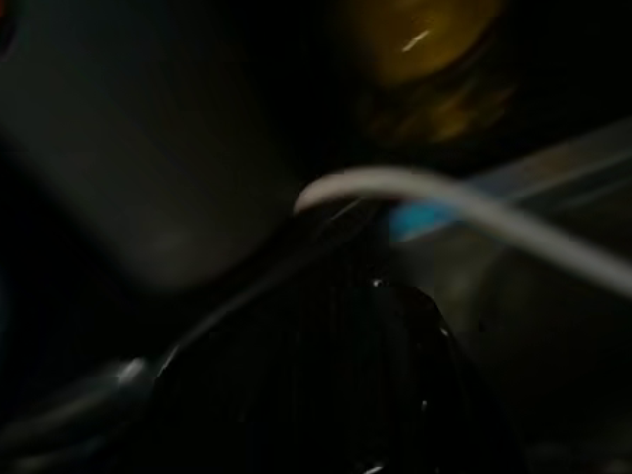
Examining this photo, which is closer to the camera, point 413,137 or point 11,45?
point 11,45

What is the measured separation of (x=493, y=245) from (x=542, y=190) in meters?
0.037

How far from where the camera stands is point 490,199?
27.9 cm

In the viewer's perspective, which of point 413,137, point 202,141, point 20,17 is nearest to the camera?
point 20,17

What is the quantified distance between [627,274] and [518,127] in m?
0.088

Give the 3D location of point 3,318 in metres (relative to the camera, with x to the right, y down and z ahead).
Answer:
(-0.167, 0.044, 0.307)

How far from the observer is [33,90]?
0.208 metres

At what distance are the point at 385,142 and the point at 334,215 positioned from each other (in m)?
0.059

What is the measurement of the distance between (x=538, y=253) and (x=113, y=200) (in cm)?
19.4

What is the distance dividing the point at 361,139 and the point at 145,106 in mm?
133

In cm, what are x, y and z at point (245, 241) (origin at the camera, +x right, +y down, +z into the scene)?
(-3.4, 0.2, 27.4)

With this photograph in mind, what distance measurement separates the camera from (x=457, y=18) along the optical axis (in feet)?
0.924

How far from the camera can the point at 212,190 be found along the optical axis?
10.08 inches

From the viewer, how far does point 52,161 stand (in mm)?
233

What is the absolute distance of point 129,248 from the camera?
26.7 centimetres

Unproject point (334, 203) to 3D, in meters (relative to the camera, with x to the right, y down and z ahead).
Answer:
(0.010, -0.017, 0.291)

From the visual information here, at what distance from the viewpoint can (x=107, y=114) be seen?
0.220 m

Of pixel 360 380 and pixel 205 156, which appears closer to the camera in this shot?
pixel 360 380

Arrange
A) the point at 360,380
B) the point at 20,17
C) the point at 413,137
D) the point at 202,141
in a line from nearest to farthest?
the point at 360,380, the point at 20,17, the point at 202,141, the point at 413,137

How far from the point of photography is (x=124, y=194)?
24.4cm

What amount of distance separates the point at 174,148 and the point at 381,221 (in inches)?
4.24

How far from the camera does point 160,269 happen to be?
271 mm

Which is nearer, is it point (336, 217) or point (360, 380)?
point (360, 380)
